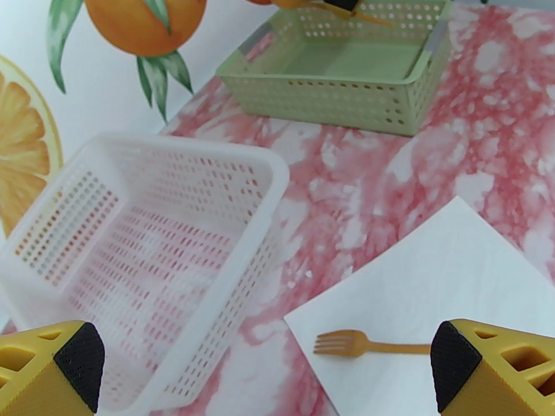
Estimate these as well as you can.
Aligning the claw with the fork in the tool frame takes seventy-three millimetres right and one hundred seventy-two millimetres down.
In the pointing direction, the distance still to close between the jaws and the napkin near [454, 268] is one hundred forty-eight millimetres.
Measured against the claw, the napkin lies right.
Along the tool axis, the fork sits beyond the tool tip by one hundred fifteen millimetres.
